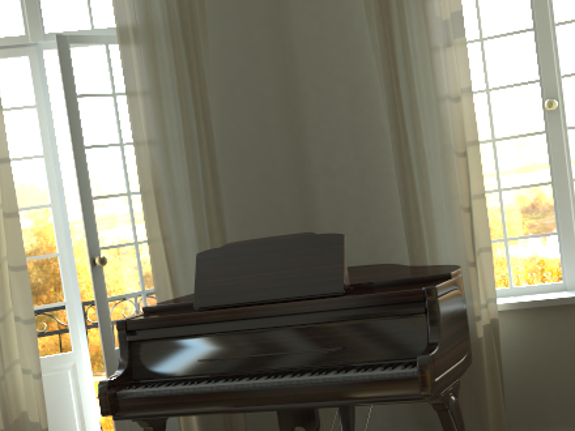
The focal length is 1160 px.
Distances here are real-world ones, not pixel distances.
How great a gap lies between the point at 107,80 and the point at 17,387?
1850 mm

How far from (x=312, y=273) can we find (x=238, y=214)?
1863 mm

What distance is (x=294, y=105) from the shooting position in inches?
276

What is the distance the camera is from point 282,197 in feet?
22.8

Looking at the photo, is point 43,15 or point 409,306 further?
point 43,15

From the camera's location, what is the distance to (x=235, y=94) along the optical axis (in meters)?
6.88

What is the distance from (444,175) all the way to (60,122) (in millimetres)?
8198

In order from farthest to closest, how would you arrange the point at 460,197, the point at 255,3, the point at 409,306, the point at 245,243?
1. the point at 255,3
2. the point at 460,197
3. the point at 245,243
4. the point at 409,306

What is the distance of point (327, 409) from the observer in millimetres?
7011

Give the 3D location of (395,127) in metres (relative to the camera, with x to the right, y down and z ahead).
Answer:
(0.59, -0.48, 6.57)

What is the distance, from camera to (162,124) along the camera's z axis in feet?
21.2

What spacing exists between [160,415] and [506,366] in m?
2.43

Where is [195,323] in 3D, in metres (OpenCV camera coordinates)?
(-0.41, 0.48, 5.15)

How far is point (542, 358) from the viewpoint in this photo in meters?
6.57

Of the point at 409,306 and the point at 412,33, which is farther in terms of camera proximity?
the point at 412,33

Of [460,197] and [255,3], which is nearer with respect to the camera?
[460,197]

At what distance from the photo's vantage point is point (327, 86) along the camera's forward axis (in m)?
6.93

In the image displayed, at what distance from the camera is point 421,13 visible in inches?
258

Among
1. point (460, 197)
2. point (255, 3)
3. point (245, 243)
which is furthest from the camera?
point (255, 3)

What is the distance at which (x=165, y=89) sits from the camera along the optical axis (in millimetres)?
6529

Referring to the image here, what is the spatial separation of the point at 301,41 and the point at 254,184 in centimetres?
89

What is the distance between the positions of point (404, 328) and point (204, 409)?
0.92 m

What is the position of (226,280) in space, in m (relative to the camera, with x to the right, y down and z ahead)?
(-0.27, 0.29, 5.20)
